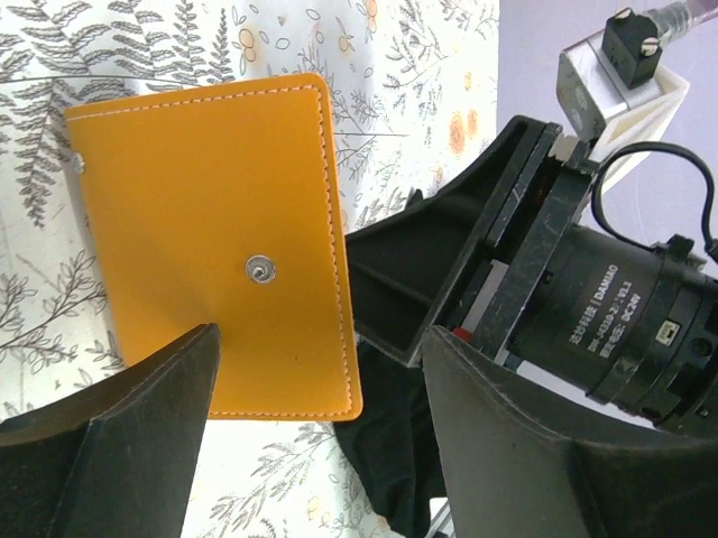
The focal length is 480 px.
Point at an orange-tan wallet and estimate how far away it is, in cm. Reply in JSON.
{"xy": [209, 176], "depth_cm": 13.8}
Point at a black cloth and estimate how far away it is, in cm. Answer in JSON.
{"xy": [387, 439], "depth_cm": 29.0}
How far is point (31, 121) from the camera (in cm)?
14.2
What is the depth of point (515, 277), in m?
0.162
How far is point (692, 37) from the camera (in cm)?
44.2
